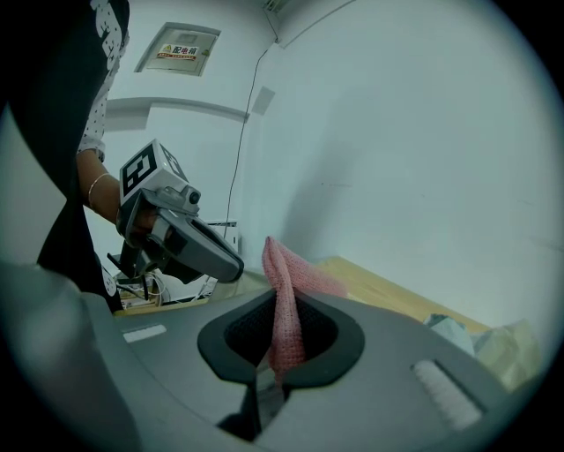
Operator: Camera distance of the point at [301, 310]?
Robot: Roughly 8.3 cm
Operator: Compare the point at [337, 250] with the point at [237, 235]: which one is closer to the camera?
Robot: The point at [337, 250]
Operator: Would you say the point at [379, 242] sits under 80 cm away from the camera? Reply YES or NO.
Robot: YES
